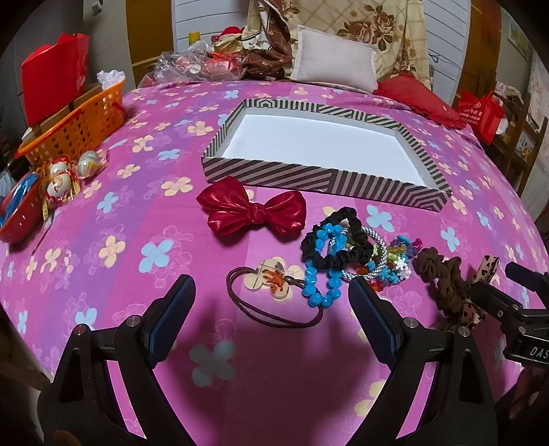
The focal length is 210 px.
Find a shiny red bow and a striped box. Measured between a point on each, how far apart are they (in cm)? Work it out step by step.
Shiny red bow: pixel (225, 200), depth ≈ 20.2 cm
Striped box: pixel (254, 172), depth ≈ 22.8 cm
Offset in the image plane ≈ 4.2 cm
Depth offset = 22.8 − 20.2 = 2.6 cm
Total distance = √(offset in the image plane² + depth offset²) = √(4.2² + 2.6²) = 4.9 cm
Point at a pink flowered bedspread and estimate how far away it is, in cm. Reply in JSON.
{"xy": [239, 381], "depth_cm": 11.8}
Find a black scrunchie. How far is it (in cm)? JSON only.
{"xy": [361, 253], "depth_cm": 16.1}
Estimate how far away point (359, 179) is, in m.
0.215
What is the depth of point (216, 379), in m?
0.118
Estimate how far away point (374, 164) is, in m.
0.289
